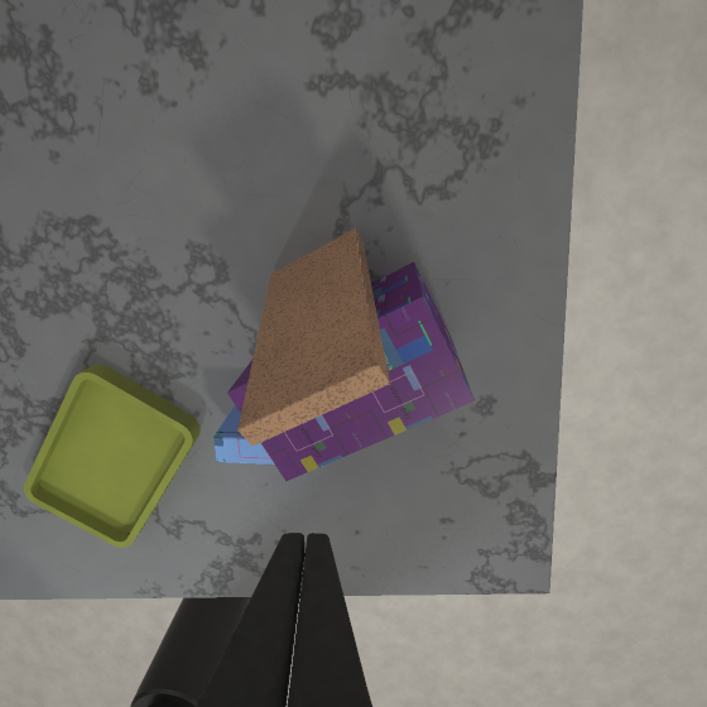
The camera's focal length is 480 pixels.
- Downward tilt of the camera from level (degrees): 69
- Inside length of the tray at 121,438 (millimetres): 141
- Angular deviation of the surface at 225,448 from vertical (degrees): 90
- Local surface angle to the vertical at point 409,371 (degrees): 90
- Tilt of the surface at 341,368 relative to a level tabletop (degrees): 75
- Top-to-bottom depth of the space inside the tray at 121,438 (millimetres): 12
